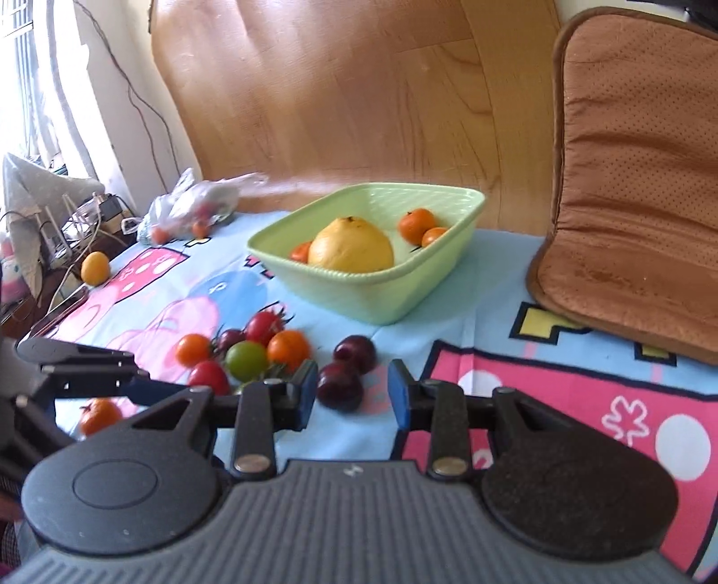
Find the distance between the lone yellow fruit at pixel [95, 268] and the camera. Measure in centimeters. 49.1 cm
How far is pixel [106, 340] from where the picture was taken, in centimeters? 32.3 cm
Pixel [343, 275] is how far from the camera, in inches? 7.8 in
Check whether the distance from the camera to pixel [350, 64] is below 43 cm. yep
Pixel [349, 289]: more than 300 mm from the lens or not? nope
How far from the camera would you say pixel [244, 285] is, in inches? 13.4 in
